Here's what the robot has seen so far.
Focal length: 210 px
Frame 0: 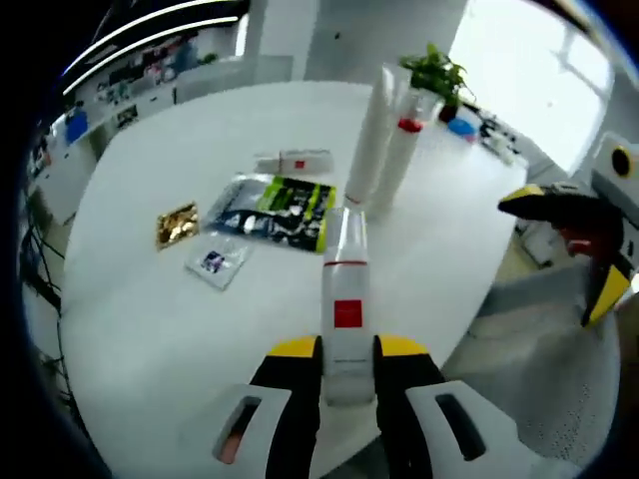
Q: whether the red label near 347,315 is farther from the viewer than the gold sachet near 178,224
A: no
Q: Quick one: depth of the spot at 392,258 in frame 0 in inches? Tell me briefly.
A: It's 9.5 inches away.
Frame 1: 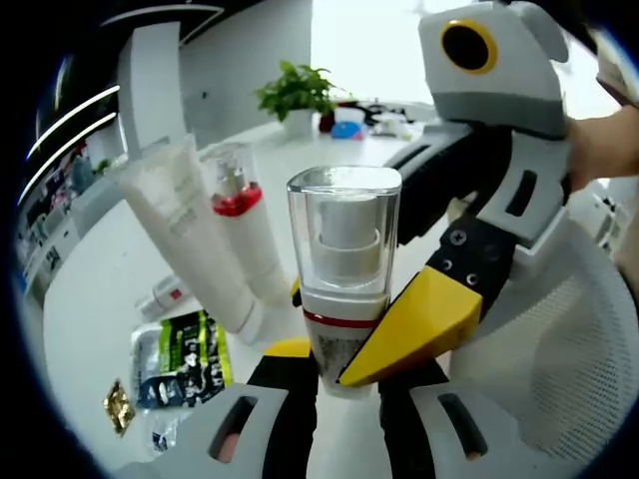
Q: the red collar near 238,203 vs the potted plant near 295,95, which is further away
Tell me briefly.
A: The potted plant is farther.
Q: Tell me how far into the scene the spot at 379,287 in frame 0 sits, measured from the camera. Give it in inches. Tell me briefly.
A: Somewhere near 8.5 inches.
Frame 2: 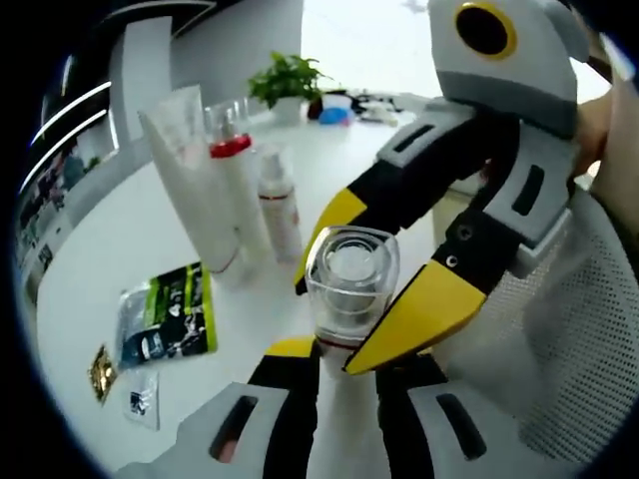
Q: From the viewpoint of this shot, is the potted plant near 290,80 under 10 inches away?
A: no
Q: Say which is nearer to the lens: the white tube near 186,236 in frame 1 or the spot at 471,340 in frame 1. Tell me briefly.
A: The white tube near 186,236 in frame 1 is nearer the lens.
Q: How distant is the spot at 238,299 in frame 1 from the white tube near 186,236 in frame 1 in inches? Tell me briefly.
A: Looks like 2.9 inches.
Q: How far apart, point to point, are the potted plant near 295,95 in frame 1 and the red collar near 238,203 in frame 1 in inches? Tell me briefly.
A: I get 31.2 inches.
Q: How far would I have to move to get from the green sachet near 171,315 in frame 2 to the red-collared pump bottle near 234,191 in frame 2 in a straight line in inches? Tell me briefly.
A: Around 5.7 inches.
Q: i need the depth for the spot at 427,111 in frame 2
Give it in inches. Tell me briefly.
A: I'd say 3.7 inches.
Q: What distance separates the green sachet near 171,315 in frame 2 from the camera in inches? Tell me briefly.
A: Its depth is about 6.2 inches.
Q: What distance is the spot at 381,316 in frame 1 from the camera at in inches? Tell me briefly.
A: The camera is 2.4 inches from the spot at 381,316 in frame 1.
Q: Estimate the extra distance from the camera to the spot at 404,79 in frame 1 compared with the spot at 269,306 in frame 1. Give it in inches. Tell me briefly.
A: Looks like 51.8 inches.
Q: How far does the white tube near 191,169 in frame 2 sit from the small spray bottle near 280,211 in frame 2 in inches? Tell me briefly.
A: Somewhere around 3.3 inches.
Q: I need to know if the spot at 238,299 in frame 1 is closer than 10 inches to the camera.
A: yes
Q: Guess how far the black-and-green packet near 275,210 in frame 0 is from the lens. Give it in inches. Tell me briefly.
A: About 9.9 inches.
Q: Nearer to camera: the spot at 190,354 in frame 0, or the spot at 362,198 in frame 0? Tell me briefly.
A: Looks like the spot at 190,354 in frame 0.
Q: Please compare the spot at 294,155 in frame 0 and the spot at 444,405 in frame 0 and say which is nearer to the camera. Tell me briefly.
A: The spot at 444,405 in frame 0 is closer to the camera.
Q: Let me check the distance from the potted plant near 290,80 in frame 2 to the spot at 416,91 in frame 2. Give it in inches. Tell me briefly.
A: roughly 63.8 inches
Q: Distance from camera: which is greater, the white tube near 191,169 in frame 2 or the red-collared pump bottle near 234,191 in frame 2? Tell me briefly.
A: My answer is the red-collared pump bottle.
